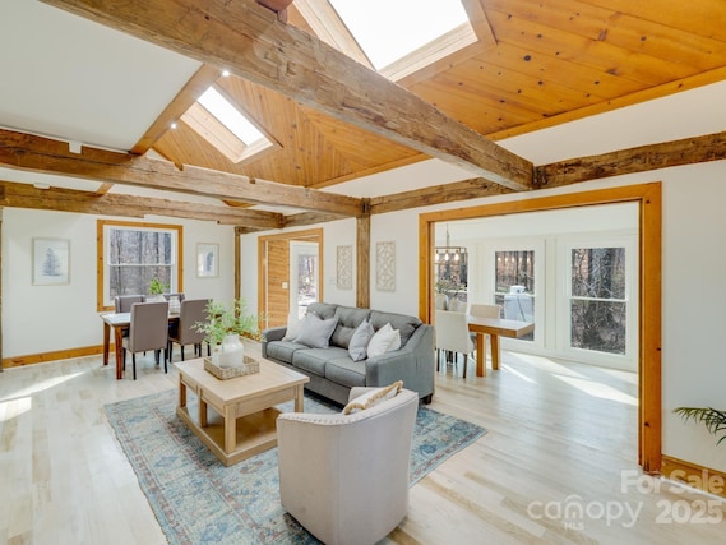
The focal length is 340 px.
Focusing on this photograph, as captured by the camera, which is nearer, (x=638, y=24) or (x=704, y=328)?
(x=638, y=24)

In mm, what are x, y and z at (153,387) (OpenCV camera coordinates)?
(-2531, 1383, 3962)

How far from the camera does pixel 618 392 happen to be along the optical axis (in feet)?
13.4

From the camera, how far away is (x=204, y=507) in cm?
202

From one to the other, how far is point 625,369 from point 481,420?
2992 millimetres

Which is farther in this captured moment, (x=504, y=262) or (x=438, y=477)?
(x=504, y=262)

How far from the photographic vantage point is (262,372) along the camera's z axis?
121 inches

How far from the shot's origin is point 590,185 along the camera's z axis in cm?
285

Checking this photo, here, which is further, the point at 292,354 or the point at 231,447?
the point at 292,354

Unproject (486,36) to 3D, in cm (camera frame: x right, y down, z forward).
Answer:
(80, -153, 226)

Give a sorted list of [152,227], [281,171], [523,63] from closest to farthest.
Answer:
[523,63], [281,171], [152,227]

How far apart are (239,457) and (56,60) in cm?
263

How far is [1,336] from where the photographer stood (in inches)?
175

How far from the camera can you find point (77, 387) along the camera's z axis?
3.90 meters

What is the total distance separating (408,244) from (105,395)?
3.89m

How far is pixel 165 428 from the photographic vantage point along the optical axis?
9.71 ft

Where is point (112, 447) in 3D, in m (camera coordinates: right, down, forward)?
(-2.03, 1.41, 2.64)

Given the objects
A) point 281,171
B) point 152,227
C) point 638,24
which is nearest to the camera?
point 638,24

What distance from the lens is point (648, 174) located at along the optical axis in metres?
2.56

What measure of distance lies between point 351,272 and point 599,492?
11.0ft

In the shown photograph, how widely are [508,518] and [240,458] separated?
6.00 ft

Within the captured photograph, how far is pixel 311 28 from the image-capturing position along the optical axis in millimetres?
2707

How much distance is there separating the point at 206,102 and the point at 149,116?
2.24 metres
